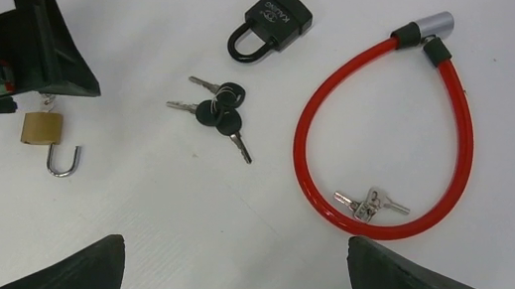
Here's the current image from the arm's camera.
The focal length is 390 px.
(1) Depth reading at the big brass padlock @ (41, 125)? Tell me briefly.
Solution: Roughly 38.3 cm.
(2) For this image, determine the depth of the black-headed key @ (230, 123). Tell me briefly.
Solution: Around 38.4 cm.
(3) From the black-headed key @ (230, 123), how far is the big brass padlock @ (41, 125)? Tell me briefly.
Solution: About 18.8 cm, straight-line.
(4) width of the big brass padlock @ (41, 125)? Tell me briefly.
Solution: roughly 3.7 cm
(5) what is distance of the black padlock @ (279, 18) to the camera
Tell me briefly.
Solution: Roughly 39.3 cm.
